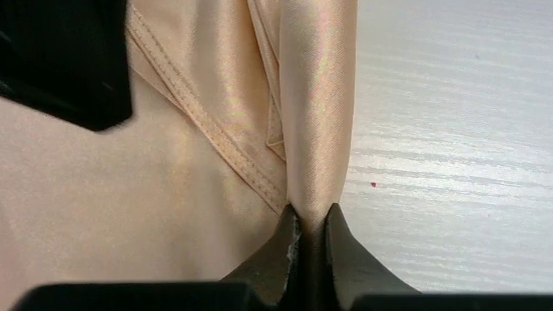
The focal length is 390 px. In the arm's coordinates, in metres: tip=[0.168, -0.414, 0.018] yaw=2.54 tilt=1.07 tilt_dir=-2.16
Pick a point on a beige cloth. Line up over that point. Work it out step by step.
Beige cloth: pixel (241, 27)
Going straight down, the gripper lands at: (312, 213)
Gap right in the picture ≈ -0.029 m
Gap up in the picture ≈ 0.079 m
Picture right, in the arm's axes = (cos(yaw), sin(yaw)) = (cos(2.54), sin(2.54)) = (-0.824, 0.566)
Picture up, in the arm's axes = (-sin(yaw), cos(yaw)) = (-0.566, -0.824)
Move = gap right × picture right + gap up × picture up = -0.029 × (-0.824, 0.566) + 0.079 × (-0.566, -0.824) = (-0.021, -0.082) m
Target = tip + move = (0.168, -0.414) + (-0.021, -0.082) = (0.147, -0.496) m
Length of the move = √((-0.021)² + (-0.082)²) = 0.085 m
Lined up before moving (within 0.02 m)? 0.085 ≥ 0.02, so no
